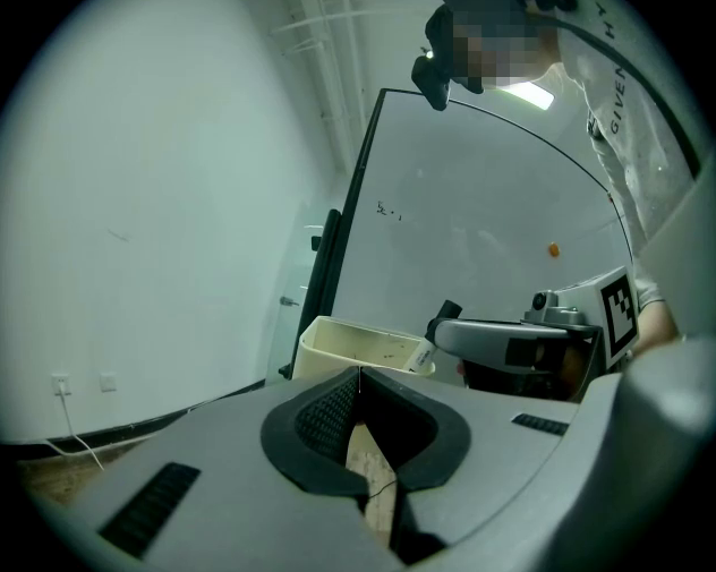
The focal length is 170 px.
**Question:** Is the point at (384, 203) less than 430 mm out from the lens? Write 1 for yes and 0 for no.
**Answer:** 1

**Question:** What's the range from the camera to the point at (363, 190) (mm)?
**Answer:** The point at (363, 190) sits about 285 mm away.

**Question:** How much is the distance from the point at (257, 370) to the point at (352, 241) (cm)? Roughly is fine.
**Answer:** Close to 198 cm.

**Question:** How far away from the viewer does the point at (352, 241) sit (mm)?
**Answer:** Approximately 265 mm.

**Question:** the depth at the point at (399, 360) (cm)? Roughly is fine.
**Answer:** Roughly 18 cm from the viewpoint.

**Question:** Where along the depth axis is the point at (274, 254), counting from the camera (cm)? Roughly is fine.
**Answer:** The depth is 170 cm.

